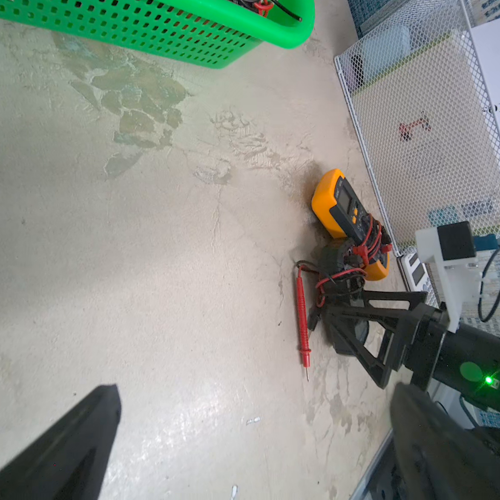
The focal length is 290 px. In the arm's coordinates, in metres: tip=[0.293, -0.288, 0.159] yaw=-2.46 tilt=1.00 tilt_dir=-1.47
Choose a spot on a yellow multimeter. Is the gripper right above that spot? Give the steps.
Yellow multimeter: at (337, 206)
Spot straight below the gripper: (124, 367)
Error right in the picture: about 0.198 m
Error up in the picture: about 0.152 m
Picture right, in the arm's axes = (cos(yaw), sin(yaw)) = (cos(-2.46), sin(-2.46)) = (-0.777, -0.630)
Picture up, in the arm's axes = (-sin(yaw), cos(yaw)) = (0.630, -0.777)
Move = error right * picture right + error up * picture up = 0.198 * (-0.777, -0.630) + 0.152 * (0.630, -0.777) = (-0.058, -0.243) m
Target = tip + move = (0.293, -0.288) + (-0.058, -0.243) = (0.235, -0.531) m
Distance to move = sqrt((-0.058)^2 + (-0.243)^2) = 0.250 m
Lined up (within 0.02 m)? 0.250 >= 0.02, so no
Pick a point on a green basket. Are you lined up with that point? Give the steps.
Green basket: at (183, 25)
Spot straight below the gripper: (124, 367)
Error right in the picture: about -0.008 m (measured in the arm's xy plane; from this camera angle, the point appears right of the landing spot)
Error up in the picture: about 0.227 m
Picture right, in the arm's axes = (cos(yaw), sin(yaw)) = (cos(-2.46), sin(-2.46)) = (-0.777, -0.630)
Picture up, in the arm's axes = (-sin(yaw), cos(yaw)) = (0.630, -0.777)
Move = error right * picture right + error up * picture up = -0.008 * (-0.777, -0.630) + 0.227 * (0.630, -0.777) = (0.149, -0.171) m
Target = tip + move = (0.293, -0.288) + (0.149, -0.171) = (0.442, -0.459) m
Distance to move = sqrt(0.149^2 + (-0.171)^2) = 0.227 m
Lined up (within 0.02 m)? 0.227 >= 0.02, so no
